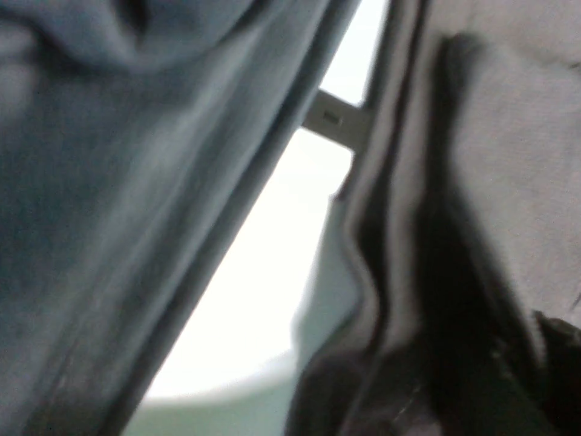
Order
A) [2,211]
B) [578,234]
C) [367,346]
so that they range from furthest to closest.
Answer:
[578,234]
[367,346]
[2,211]

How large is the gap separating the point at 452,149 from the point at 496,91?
2.2cm

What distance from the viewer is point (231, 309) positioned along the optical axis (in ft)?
0.34

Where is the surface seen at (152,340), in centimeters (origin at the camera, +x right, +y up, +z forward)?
(-2.3, -2.0, 9.1)

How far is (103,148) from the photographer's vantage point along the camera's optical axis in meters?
0.09

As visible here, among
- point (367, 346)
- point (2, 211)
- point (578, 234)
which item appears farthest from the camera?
point (578, 234)

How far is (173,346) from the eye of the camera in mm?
95

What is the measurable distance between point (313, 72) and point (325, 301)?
0.05 m

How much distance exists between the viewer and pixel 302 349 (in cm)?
11.0

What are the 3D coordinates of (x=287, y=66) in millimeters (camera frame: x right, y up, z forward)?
(-1, 28, 103)

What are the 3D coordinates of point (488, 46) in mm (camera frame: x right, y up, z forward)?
(48, 42, 133)

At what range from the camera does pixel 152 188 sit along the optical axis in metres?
0.09

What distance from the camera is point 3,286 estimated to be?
3.10 inches

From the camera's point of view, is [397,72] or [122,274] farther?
[397,72]

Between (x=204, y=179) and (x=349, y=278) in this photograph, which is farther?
(x=349, y=278)

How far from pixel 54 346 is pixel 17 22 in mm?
49

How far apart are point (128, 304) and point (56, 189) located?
21 millimetres

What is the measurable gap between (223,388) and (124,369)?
2.0 centimetres

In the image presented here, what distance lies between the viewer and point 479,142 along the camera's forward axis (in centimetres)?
12.9

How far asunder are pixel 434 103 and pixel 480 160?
18 millimetres

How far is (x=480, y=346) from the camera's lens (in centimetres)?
10.1

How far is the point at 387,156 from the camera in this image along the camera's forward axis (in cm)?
12.1
